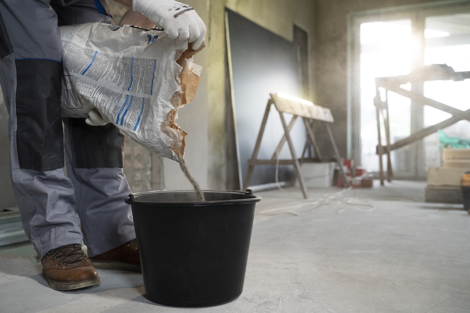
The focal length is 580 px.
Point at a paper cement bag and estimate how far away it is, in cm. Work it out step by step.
Position in the image: (130, 80)
Opposite edges: (61, 35), (186, 134)
Size in the image = √((186 - 61)² + (134 - 35)²) = 159 px
Physical size ≈ 44.6 cm
Depth = focal length · physical size / size in the image = 580 · 44.6 / 159 = 162.7 cm
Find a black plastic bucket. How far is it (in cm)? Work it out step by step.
Position in the image: (193, 244)
Opposite edges: (155, 301), (228, 192)
Size in the image = √((228 - 155)² + (301 - 192)²) = 131 px
Physical size ≈ 35.1 cm
Depth = focal length · physical size / size in the image = 580 · 35.1 / 131 = 155.4 cm
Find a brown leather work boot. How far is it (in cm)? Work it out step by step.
Position in the image: (68, 268)
Opposite edges: (41, 261), (100, 279)
Size in the image = √((100 - 41)² + (279 - 261)²) = 62 px
Physical size ≈ 17.8 cm
Depth = focal length · physical size / size in the image = 580 · 17.8 / 62 = 166.5 cm
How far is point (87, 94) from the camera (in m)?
1.64
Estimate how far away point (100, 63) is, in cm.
164.4
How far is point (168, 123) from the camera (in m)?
1.57
